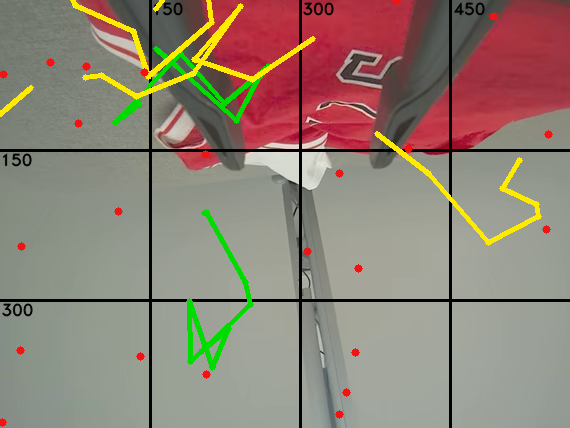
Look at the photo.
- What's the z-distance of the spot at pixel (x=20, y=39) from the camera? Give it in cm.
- 20.2 centimetres
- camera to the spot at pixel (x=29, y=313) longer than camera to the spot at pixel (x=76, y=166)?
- yes
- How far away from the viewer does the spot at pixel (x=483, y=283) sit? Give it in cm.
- 61.8 centimetres
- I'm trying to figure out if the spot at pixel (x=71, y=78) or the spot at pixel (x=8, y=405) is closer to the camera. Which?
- the spot at pixel (x=71, y=78)
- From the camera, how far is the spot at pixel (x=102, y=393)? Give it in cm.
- 58.0 centimetres
